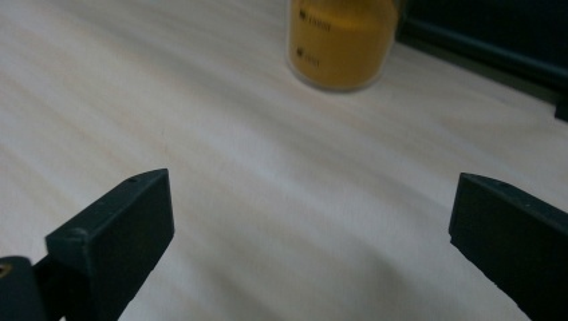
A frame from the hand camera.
The estimated depth of the orange jar at <338, 43> from the camera is 13.8 cm.
The picture puts pixel <437, 281> at a depth of 11.3 cm.
distance from the orange jar at <338, 43> to pixel <133, 118> is roughly 11.0 cm
Depth comparison of pixel <182, 50> and pixel <299, 159>: the farther is pixel <182, 50>.
The distance separating pixel <220, 155> and pixel <182, 50> is roughly 8.0 cm.
Pixel <36, 125> lies at a distance from pixel <299, 159> of about 13.5 cm.
The Euclidean distance from pixel <145, 157> to pixel <437, 281> measures 13.8 cm.
The z-distance from the camera to pixel <133, 118> is 15.1 cm.
